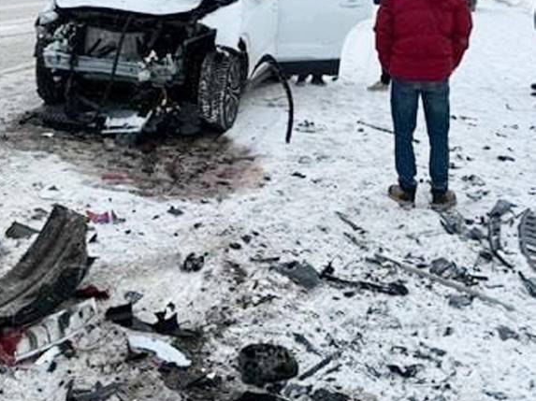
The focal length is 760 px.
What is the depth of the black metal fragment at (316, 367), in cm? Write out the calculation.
Edge pixels: (298, 379), (338, 352)
Physical size ≈ 19.9 cm
Size in pixels = √((338 − 298)² + (379 − 352)²) = 48 px
Depth = focal length × physical size ÷ size in pixels = 760 × 19.9 ÷ 48 = 315.1 cm
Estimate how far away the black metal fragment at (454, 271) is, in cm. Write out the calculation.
Edge pixels: (433, 259), (484, 280)
Physical size ≈ 29.4 cm
Size in pixels = √((484 − 433)² + (280 − 259)²) = 55 px
Depth = focal length × physical size ÷ size in pixels = 760 × 29.4 ÷ 55 = 406.3 cm
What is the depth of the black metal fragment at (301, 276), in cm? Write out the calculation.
Edge pixels: (280, 263), (316, 286)
Physical size ≈ 22.0 cm
Size in pixels = √((316 − 280)² + (286 − 263)²) = 43 px
Depth = focal length × physical size ÷ size in pixels = 760 × 22.0 ÷ 43 = 388.8 cm
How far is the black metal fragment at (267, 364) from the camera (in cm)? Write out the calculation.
Edge pixels: (237, 365), (298, 365)
Physical size ≈ 24.4 cm
Size in pixels = 298 − 237 = 61 px
Depth = focal length × physical size ÷ size in pixels = 760 × 24.4 ÷ 61 = 304.0 cm
